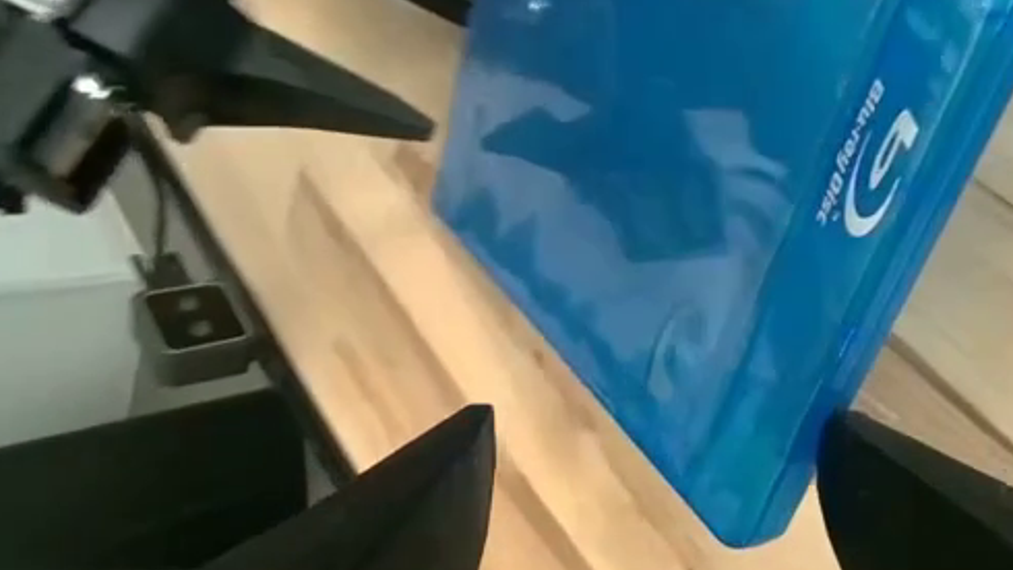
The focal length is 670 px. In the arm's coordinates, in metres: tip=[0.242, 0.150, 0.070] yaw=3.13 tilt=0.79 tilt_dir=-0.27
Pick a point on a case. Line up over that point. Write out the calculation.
Case: at (763, 509)
Going straight down, the gripper lands at: (862, 348)
Error right in the image ≈ 0.015 m (measured parallel to the ground, though from here the point appears left of the landing spot)
Error up in the image ≈ -0.012 m
Image right, in the arm's axes = (cos(yaw), sin(yaw)) = (cos(3.13), sin(3.13)) = (-1.000, 0.012)
Image up, in the arm's axes = (-sin(yaw), cos(yaw)) = (-0.012, -1.000)
Move = error right * image right + error up * image up = 0.015 * (-1.000, 0.012) + (-0.012) * (-0.012, -1.000) = (-0.015, 0.012) m
New position = tip + move = (0.242, 0.150) + (-0.015, 0.012) = (0.227, 0.162) m
Length of the move = sqrt((-0.015)^2 + 0.012^2) = 0.019 m
Lined up before the move (within 0.02 m)? 0.019 < 0.02, so yes
